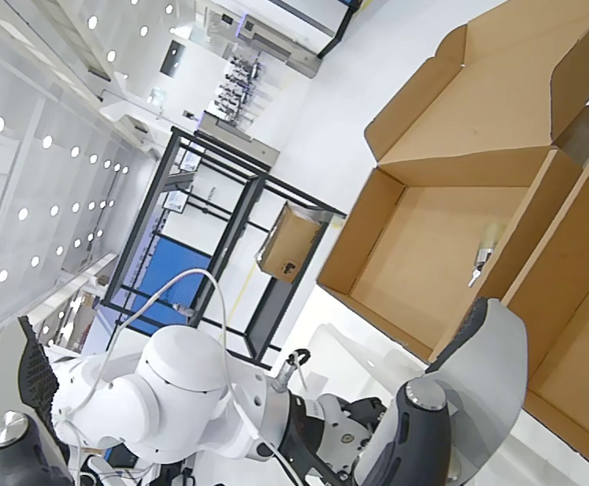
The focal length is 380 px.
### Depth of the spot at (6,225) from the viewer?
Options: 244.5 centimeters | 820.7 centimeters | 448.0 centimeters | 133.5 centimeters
448.0 centimeters

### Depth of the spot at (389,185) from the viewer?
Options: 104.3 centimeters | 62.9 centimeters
62.9 centimeters

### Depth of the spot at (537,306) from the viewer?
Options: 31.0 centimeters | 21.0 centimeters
31.0 centimeters

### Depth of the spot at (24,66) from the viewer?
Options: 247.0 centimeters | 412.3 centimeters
412.3 centimeters

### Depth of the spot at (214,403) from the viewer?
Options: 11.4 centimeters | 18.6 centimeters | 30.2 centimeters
30.2 centimeters

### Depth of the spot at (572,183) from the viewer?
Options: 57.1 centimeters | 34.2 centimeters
34.2 centimeters

